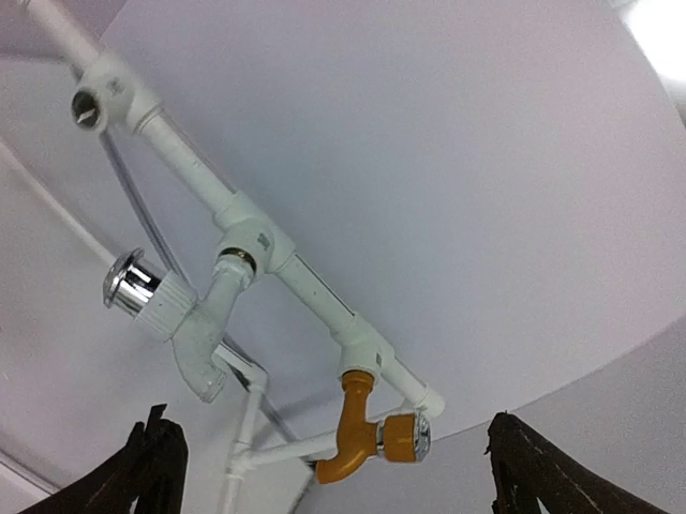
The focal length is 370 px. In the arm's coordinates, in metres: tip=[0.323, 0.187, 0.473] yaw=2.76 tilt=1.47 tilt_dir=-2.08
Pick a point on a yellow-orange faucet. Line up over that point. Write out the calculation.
Yellow-orange faucet: at (360, 437)
Going straight down, the gripper lands at: (40, 508)
Gap right in the image ≈ 0.134 m
Gap up in the image ≈ 0.082 m
Image right, in the arm's axes = (cos(yaw), sin(yaw)) = (cos(2.76), sin(2.76)) = (-0.928, 0.372)
Image up, in the arm's axes = (-sin(yaw), cos(yaw)) = (-0.372, -0.928)
Move = gap right · image right + gap up · image up = 0.134 · (-0.928, 0.372) + 0.082 · (-0.372, -0.928) = (-0.155, -0.026) m
Goal = tip + move = (0.323, 0.187) + (-0.155, -0.026) = (0.168, 0.161) m
Distance to move = √((-0.155)² + (-0.026)²) = 0.157 m
Lined up already (within 0.02 m)? 0.157 ≥ 0.02, so no
